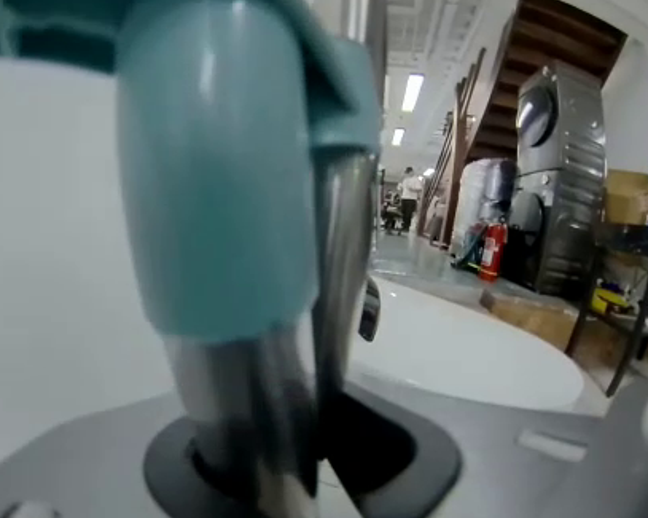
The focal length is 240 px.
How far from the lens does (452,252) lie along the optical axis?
259.4cm

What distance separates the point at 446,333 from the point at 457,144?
3277 mm

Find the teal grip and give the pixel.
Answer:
(204,168)

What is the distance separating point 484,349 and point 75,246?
524 millimetres

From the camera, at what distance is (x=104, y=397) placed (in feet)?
0.500

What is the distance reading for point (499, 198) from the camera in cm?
202.7

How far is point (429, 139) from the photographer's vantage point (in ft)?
14.081

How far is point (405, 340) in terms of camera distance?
31.3 cm

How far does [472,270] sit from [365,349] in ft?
6.017

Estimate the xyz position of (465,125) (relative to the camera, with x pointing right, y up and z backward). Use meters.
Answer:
(1.871, 1.694, -2.703)

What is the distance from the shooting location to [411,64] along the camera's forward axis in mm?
2473

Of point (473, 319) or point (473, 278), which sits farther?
point (473, 278)

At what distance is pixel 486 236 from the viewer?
160.5 cm

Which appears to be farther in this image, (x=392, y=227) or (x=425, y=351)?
(x=392, y=227)

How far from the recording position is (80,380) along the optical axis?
5.10 inches

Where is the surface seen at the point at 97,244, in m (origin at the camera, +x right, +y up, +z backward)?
(-0.179, 0.011, -0.142)

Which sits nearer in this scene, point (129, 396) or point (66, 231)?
point (66, 231)

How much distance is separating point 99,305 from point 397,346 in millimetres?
320
